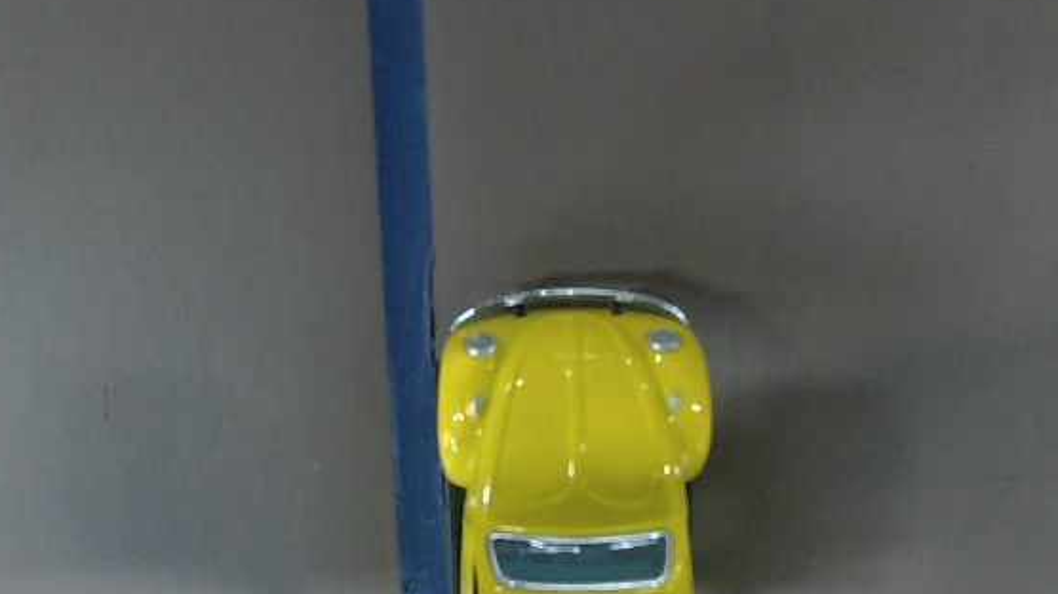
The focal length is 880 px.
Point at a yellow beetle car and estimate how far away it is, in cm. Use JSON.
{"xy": [573, 410], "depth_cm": 14.4}
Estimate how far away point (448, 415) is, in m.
0.15
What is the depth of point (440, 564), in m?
0.18
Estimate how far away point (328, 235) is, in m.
0.17
